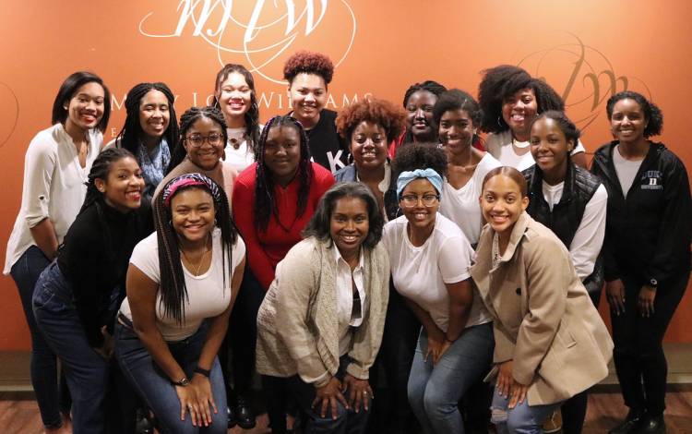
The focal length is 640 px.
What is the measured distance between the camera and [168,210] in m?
2.46

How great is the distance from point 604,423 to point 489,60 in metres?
2.13

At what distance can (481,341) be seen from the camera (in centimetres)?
268

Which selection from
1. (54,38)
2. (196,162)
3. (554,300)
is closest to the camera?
(554,300)

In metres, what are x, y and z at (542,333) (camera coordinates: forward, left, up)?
(2.41, -0.75, -0.44)

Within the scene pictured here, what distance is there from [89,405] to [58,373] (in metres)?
0.88

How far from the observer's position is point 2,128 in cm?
388

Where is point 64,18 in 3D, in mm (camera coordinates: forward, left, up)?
(3803, 1684, 1188)

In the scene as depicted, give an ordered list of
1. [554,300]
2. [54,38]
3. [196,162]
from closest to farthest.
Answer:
[554,300], [196,162], [54,38]

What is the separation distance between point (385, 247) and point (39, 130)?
2.43 m

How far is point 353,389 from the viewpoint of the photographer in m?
2.63

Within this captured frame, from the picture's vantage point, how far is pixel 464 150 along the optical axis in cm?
298

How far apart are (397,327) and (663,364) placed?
135 cm

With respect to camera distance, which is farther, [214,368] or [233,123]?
[233,123]

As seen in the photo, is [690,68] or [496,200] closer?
[496,200]

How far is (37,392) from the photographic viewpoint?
3.02 m

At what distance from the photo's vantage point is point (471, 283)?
2.63 metres

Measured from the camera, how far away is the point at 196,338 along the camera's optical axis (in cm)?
267

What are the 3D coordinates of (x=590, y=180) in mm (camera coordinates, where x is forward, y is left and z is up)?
(2787, -1068, 160)

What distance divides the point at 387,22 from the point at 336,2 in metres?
0.33

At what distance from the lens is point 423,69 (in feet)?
12.6

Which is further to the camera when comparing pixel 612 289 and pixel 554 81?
pixel 554 81

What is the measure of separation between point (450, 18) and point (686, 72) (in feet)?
4.79
